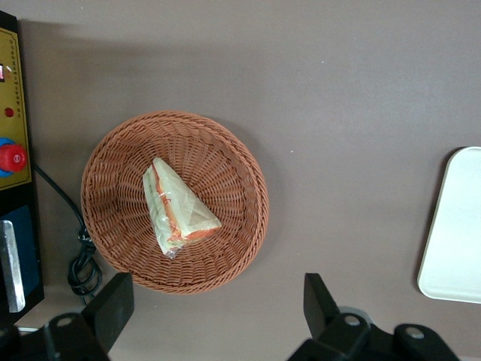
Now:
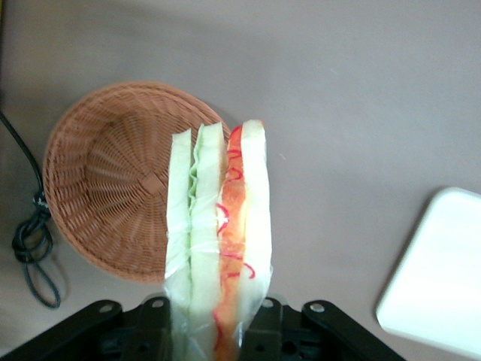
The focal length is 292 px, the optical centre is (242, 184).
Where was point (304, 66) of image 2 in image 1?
[293, 63]
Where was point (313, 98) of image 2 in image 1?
[308, 91]
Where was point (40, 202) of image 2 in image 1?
[84, 239]
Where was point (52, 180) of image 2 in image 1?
[91, 216]
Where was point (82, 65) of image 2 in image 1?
[96, 110]
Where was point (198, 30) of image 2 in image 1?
[190, 54]
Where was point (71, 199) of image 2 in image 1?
[110, 230]
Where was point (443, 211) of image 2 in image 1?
[462, 170]
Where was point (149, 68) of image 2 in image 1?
[154, 99]
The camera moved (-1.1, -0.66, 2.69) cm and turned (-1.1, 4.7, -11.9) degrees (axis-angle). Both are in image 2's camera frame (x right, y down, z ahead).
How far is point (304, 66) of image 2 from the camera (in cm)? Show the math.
In image 1: (293, 63)
Lens distortion: small
Corrected for the turn = (293, 63) rotated by (1.1, -4.7, 11.9) degrees = (293, 69)
Shift in x = 293 - 304 = -11 px
Pixels from centre = 293 - 242 = 51 px
Depth = (focal length × move right - pixels from centre × move ahead) / shift = (292 × (-1.1) - 51 × 2.69) / (-11) = (-321.2 - 137.19) / (-11) = -458.39 / (-11) = 41.7 cm
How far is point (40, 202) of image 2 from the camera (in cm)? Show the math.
In image 1: (84, 239)
Lens distortion: small
Corrected for the turn = (84, 239) rotated by (1.1, -4.7, 11.9) degrees = (44, 198)
Shift in x = 44 - 40 = 4 px, too small to triangulate
Estimated depth ≈ 44.3 cm
